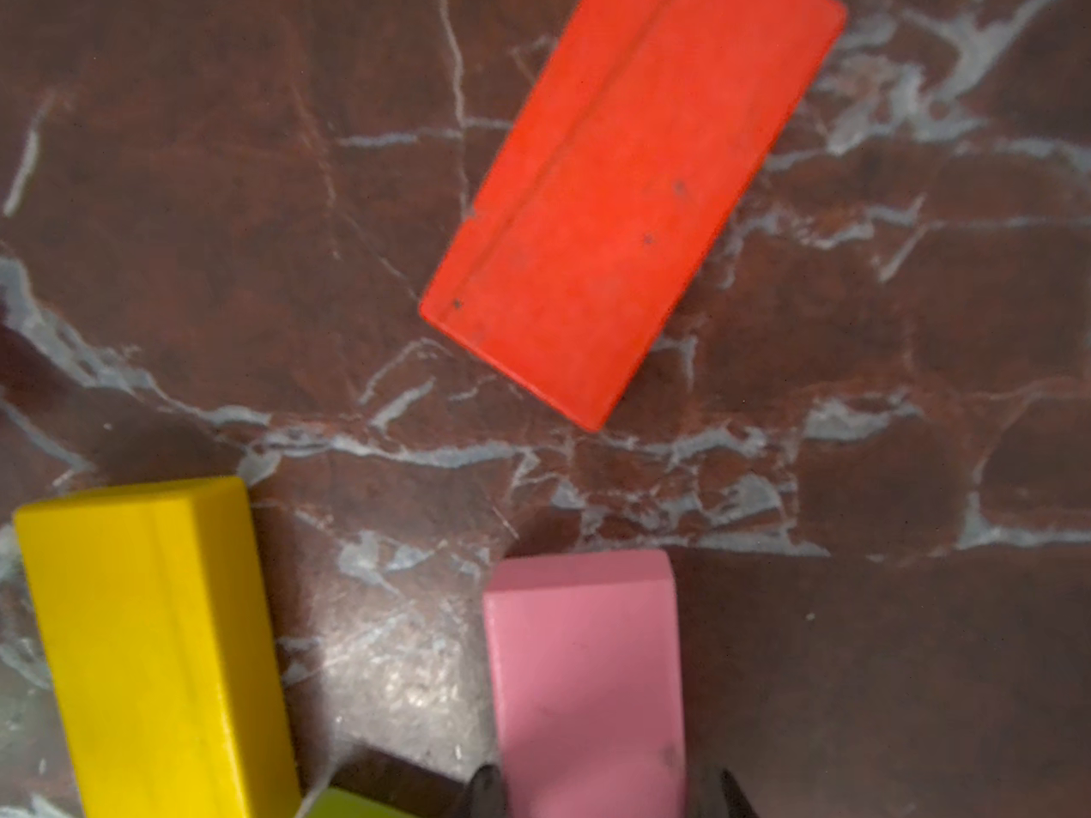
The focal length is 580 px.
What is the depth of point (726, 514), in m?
0.098
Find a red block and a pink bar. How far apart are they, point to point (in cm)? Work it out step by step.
Red block: at (699, 35), depth ≈ 7.4 cm
Pink bar: at (578, 615), depth ≈ 8.6 cm
Gap across the image ≈ 7.4 cm
Depth gap = 8.6 - 7.4 = 1.2 cm
Straight-line distance = √(gap across the image² + depth gap²) = √(7.4² + 1.2²) = 7.5 cm
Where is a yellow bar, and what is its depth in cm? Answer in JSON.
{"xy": [144, 568], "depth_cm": 8.8}
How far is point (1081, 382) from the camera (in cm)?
9.2
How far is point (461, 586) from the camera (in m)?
0.102
